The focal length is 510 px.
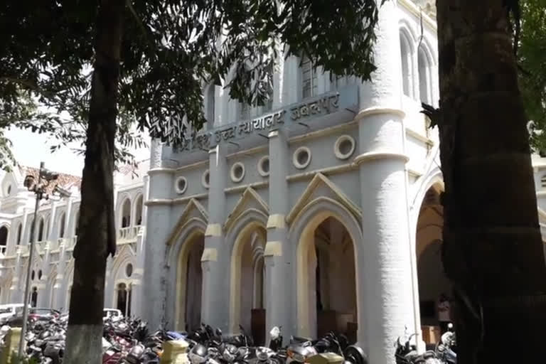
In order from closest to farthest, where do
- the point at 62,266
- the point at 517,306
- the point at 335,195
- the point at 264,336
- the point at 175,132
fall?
1. the point at 517,306
2. the point at 175,132
3. the point at 335,195
4. the point at 264,336
5. the point at 62,266

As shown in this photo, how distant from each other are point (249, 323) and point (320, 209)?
15.5 ft

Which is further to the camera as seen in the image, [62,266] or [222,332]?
[62,266]

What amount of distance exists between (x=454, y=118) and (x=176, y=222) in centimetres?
1579

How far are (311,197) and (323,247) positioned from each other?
17.5ft

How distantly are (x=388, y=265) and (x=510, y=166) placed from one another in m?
9.83

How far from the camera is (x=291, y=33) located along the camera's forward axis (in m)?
6.66

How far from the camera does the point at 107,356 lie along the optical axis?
33.9ft

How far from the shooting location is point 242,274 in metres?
15.7

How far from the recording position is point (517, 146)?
205 centimetres

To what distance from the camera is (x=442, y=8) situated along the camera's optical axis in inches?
91.3

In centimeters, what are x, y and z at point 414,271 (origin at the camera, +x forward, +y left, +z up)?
(1191, -332, -212)

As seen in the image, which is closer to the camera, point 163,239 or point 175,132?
point 175,132

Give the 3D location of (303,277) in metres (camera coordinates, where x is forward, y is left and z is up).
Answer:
(13.47, -0.82, -2.54)

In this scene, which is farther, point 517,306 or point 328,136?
point 328,136

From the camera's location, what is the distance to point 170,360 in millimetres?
7828

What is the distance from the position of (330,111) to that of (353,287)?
762 cm

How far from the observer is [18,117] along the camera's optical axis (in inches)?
410

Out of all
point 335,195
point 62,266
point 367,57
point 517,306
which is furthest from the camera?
point 62,266

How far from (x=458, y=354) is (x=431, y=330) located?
43.8ft

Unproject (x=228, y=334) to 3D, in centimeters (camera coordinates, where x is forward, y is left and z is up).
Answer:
(1455, 128, -438)

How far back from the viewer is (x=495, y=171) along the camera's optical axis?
201cm

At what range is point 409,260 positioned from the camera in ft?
38.6
